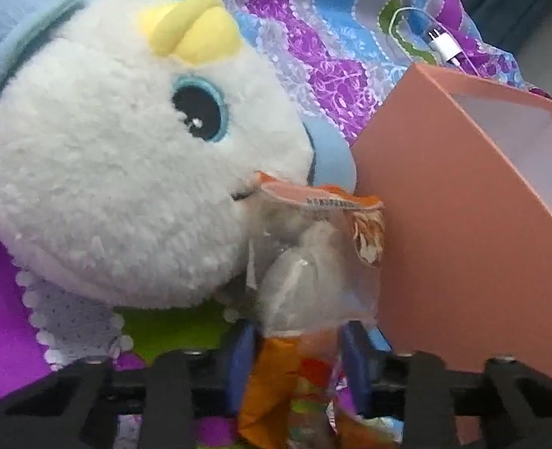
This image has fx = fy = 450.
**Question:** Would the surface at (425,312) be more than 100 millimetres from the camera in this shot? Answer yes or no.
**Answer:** Yes.

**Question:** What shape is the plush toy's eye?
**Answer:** Round

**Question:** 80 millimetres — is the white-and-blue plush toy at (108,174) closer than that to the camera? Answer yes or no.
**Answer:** No.

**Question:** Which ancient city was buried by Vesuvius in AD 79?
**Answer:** Pompeii was buried by the eruption of Vesuvius in AD 79.

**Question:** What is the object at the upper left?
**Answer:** It is a fluffy white plush toy with blue and yellow parts.

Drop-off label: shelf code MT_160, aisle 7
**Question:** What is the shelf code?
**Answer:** The shelf code is MT_160.

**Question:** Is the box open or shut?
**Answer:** Open at the top

